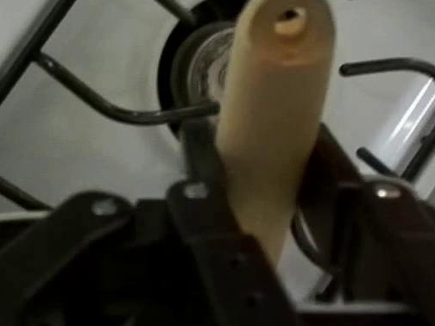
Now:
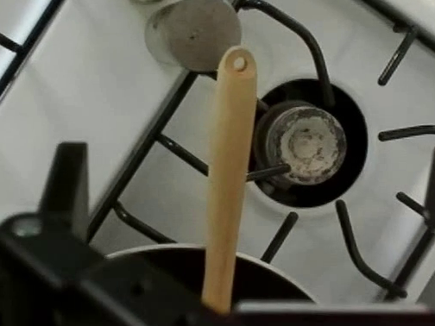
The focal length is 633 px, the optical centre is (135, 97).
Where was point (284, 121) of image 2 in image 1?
[214, 45]
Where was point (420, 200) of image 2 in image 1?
[384, 160]
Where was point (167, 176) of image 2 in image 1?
[46, 113]
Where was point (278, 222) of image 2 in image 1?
hidden
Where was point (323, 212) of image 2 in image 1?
hidden
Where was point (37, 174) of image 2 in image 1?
out of view
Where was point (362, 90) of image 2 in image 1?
hidden
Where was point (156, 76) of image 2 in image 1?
out of view
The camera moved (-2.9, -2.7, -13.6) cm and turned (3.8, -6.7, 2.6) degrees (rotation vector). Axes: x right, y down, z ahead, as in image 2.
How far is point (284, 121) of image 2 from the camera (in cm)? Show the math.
In image 1: (214, 45)
Lens distortion: small
Corrected for the turn = (214, 45) rotated by (-3.8, 6.7, -2.6) degrees = (289, 81)
Parallax in y = 81 - 121 = -40 px
Pixels from centre = 81 - 97 = -16 px
Depth = (focal length * move down - pixels from centre * move ahead) / parallax = (633 * (-2.7) - (-16) * (-13.6)) / (-40) = (-1709.1 - 217.6) / (-40) = -1926.7 / (-40) = 48.2 cm
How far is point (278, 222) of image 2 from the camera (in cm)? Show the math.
In image 1: hidden, so can't triangulate
Depth by eye: about 48.3 cm
